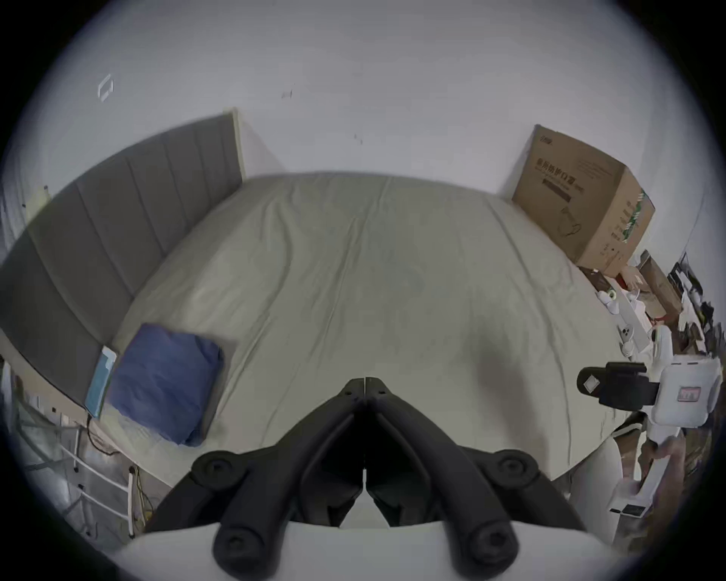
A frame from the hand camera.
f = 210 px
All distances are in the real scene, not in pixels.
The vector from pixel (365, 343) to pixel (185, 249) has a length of 24.5 inches.
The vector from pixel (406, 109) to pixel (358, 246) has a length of 29.6 inches.
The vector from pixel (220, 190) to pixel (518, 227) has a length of 49.1 inches.
